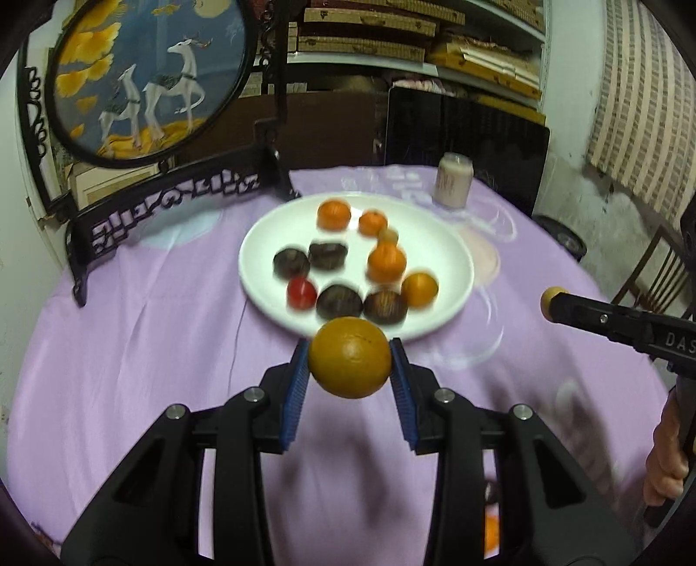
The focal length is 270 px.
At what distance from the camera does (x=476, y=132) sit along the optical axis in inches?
38.19

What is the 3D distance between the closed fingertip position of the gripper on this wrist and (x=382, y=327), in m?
0.104

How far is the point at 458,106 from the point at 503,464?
1203 millimetres

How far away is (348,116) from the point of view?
940mm

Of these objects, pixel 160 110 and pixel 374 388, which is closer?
pixel 374 388

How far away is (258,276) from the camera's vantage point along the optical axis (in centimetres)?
26.2

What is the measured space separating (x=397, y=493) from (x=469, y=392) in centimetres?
10.5

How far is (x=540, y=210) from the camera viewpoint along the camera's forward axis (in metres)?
1.291

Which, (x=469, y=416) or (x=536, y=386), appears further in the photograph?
(x=536, y=386)

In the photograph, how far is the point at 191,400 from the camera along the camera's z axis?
0.173 meters

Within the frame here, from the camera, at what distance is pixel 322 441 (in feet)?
0.543

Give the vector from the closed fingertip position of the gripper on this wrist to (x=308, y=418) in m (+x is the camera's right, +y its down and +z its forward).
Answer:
(-0.029, 0.071, 0.048)

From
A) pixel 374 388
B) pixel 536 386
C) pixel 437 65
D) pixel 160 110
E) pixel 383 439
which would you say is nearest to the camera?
pixel 374 388

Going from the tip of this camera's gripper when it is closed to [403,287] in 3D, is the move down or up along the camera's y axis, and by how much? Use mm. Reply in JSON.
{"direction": "up", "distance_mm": 25}

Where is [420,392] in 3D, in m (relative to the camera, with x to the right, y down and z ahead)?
(0.024, 0.039, 0.082)

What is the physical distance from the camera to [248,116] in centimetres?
87.0

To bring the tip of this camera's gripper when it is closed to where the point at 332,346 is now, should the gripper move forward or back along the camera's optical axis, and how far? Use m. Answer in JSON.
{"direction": "back", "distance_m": 0.026}

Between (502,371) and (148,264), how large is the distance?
17.47 inches

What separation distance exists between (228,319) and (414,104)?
102.2cm

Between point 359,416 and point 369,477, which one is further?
point 359,416

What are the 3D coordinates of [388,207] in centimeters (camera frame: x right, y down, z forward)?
(5.8, -9.9, 37.4)

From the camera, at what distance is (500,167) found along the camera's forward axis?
3.619ft

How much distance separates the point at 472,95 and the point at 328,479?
152.6 cm

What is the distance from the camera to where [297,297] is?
0.233 metres

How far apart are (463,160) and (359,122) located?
2.350 ft

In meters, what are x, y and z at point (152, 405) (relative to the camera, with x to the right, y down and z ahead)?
(-0.165, 0.108, 0.161)

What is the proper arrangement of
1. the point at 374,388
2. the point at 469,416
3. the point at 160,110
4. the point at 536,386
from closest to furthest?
the point at 469,416 → the point at 374,388 → the point at 536,386 → the point at 160,110
